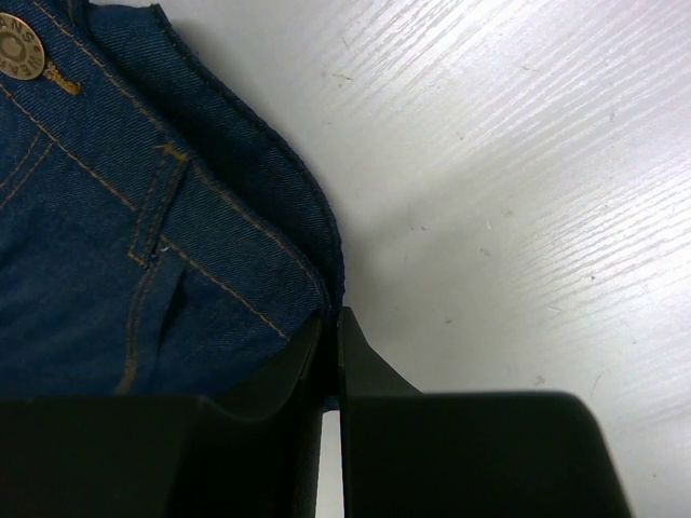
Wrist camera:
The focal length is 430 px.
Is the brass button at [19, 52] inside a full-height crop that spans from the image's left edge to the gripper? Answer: yes
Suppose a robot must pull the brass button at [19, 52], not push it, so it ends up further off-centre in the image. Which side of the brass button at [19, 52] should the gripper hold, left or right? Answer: left
